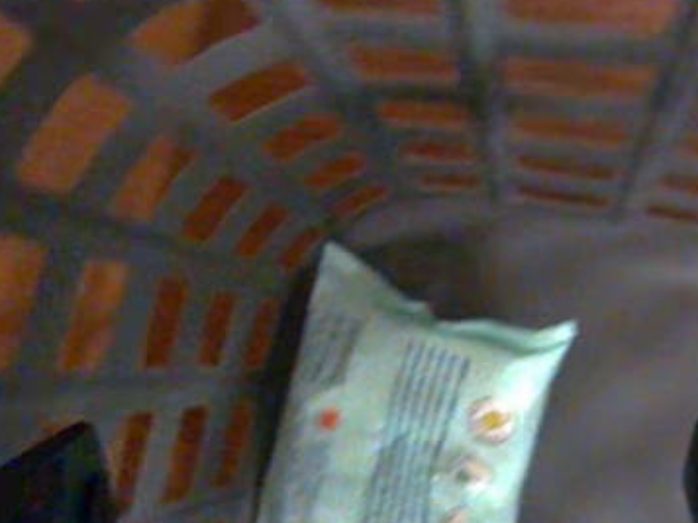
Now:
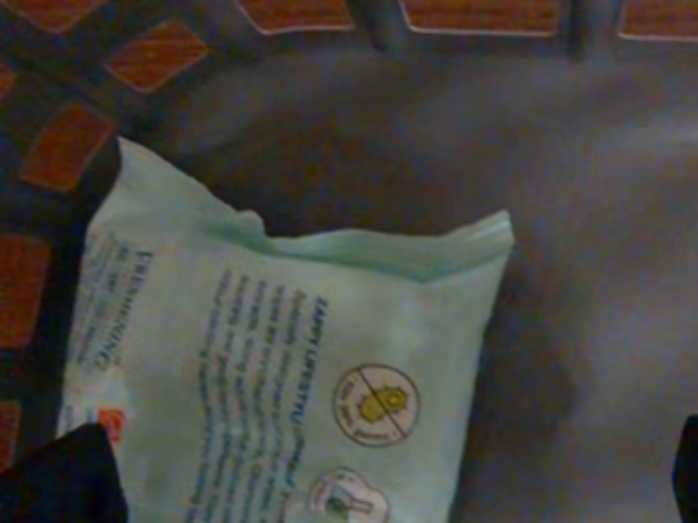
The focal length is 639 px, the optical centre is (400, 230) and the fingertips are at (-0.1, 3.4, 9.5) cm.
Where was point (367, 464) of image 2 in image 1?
[481, 454]
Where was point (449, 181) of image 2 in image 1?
[530, 290]
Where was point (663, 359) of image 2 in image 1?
[654, 409]
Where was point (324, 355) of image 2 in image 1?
[465, 390]
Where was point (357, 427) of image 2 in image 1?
[478, 433]
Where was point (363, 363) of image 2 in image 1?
[486, 396]
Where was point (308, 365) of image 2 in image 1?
[456, 394]
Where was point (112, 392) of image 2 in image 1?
[333, 400]
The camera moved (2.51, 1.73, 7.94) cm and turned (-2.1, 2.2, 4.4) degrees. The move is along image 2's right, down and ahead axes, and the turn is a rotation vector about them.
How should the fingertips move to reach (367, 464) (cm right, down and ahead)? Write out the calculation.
In image 1: (481, 454)
Lens distortion: small
With the camera's turn undone = (481, 454) rotated by (2.1, -2.2, -4.4) degrees = (471, 421)
Shift in x = 471 - 367 = 104 px
Pixels from centre = 471 - 400 = 71 px
Depth = (focal length · move right - pixels from centre · move ahead) / shift = (639 · 2.51 - 71 · 7.94) / 104 = (1603.89 - 563.74) / 104 = 1040.15 / 104 = 10.0 cm
Right of the camera = (x - centre x) · depth / focal length = (367 - 400) · 10.0 / 639 = -0.5 cm
Down from the camera = (y - centre y) · depth / focal length = (464 - 230) · 10.0 / 639 = 3.7 cm
Offset = (right, down, depth) - fingertips = (-0.5, 3.7, 10.0) - (-0.1, 3.4, 9.5) = (-0.4, 0.3, 0.5) cm
Would closing now pinch that exact spot? yes
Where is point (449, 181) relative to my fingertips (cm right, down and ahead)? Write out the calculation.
In image 1: (530, 290)
Lens distortion: small
With the camera's turn undone = (530, 290) rotated by (2.1, -2.2, -4.4) degrees = (508, 257)
Shift in y = 257 - 181 = 76 px
Pixels from centre = 257 - 230 = 27 px
Depth = (focal length · move down - pixels from centre · move ahead) / shift = (639 · 1.73 - 27 · 7.94) / 76 = (1105.47 - 214.38) / 76 = 891.09 / 76 = 11.7 cm
Right of the camera = (x - centre x) · depth / focal length = (449 - 400) · 11.7 / 639 = 0.9 cm
Down from the camera = (y - centre y) · depth / focal length = (181 - 230) · 11.7 / 639 = -0.9 cm
Offset = (right, down, depth) - fingertips = (0.9, -0.9, 11.7) - (-0.1, 3.4, 9.5) = (1.0, -4.3, 2.2) cm
Would closing now pinch that exact spot? no
